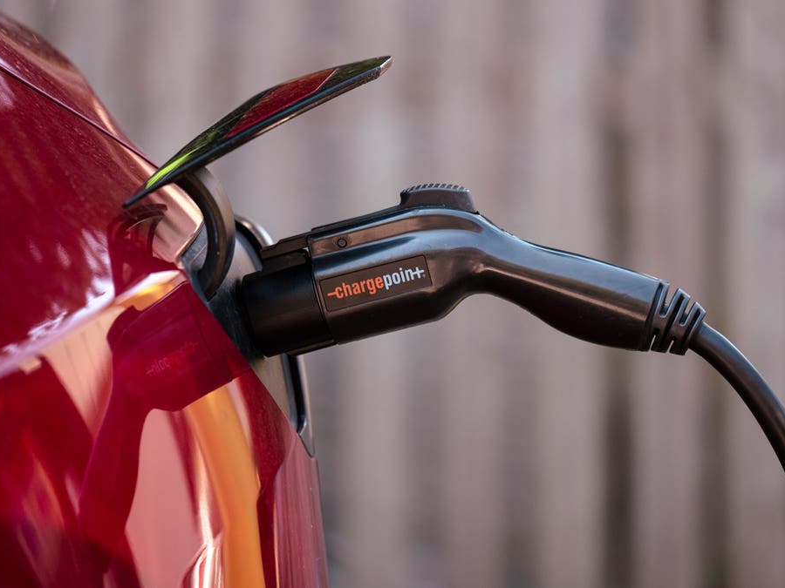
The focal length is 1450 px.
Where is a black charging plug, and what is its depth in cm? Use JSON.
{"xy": [441, 275], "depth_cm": 64.8}
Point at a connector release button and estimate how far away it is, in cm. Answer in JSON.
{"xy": [437, 197], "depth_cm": 66.7}
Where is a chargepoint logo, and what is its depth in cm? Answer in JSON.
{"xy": [375, 282], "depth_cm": 64.2}
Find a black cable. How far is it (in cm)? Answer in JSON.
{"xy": [782, 450], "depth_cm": 72.3}
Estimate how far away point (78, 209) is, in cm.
58.5
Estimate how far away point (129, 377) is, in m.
0.554
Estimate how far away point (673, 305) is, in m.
0.705
